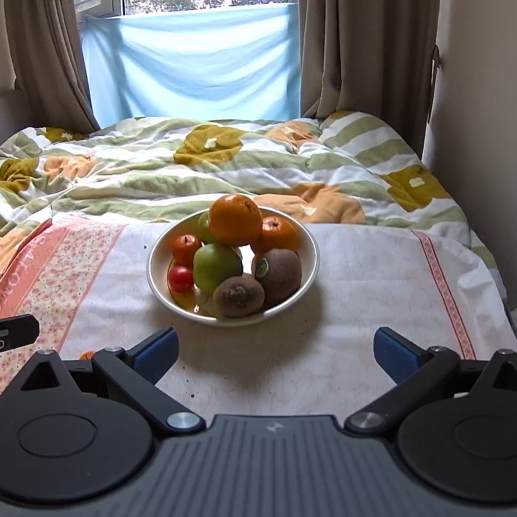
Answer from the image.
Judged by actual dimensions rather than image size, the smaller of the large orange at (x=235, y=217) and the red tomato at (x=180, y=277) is the red tomato.
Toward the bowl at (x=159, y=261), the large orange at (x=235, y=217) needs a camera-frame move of 4 inches to the left, 2 inches down and 2 inches forward.
